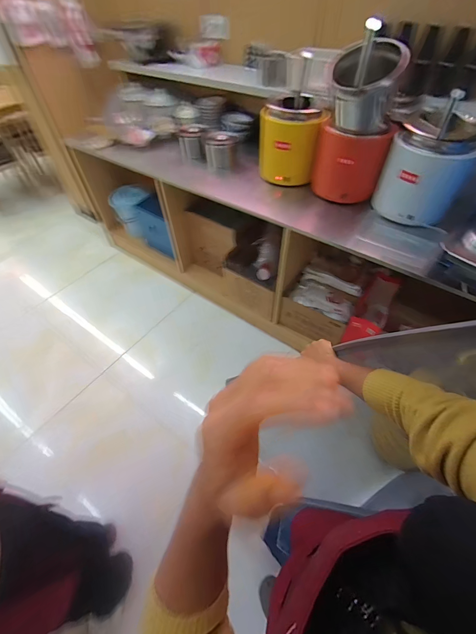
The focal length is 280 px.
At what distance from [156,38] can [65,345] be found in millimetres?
1911

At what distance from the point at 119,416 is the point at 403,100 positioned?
6.327 feet

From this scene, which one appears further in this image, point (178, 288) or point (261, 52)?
point (178, 288)

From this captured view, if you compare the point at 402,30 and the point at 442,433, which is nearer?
the point at 442,433

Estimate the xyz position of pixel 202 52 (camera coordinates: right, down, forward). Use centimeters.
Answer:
(-20.5, -151.4, 160.9)

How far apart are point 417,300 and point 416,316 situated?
0.287ft

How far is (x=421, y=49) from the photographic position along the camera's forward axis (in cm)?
116.8

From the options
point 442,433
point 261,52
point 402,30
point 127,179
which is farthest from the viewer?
point 127,179

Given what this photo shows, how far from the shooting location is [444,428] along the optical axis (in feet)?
0.978

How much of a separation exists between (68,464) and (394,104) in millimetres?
2150

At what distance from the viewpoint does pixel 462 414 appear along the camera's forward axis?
29.7 cm

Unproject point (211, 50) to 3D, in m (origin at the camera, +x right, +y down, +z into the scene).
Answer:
(-0.150, -1.505, 1.585)

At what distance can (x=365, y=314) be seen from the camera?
173.9cm

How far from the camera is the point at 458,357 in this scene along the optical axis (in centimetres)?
84.7

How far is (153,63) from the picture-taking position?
67.11 inches

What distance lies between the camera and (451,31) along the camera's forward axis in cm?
112.0

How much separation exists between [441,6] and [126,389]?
223.6 cm

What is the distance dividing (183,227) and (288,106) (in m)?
0.859

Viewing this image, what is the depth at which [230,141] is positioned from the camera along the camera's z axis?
1377 millimetres

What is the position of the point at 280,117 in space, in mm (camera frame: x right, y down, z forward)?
(180, -850, 1197)

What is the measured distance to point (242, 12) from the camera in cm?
152.2

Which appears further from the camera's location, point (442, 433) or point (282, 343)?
point (282, 343)

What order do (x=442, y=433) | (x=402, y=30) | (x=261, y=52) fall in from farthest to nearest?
(x=261, y=52)
(x=402, y=30)
(x=442, y=433)
